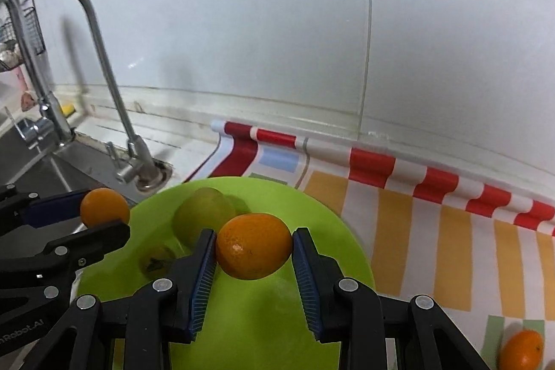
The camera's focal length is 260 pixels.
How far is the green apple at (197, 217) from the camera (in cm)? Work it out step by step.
True size ≈ 4.8 cm
Edges: (175, 237), (224, 195)
Apparent size = √((224 − 175)² + (237 − 195)²) = 65 px
Distance from the camera = focal length × true size / apparent size = 260 × 4.8 / 65 = 19.2 cm
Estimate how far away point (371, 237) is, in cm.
20.0
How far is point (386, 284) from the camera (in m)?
0.17
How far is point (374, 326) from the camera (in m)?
0.06
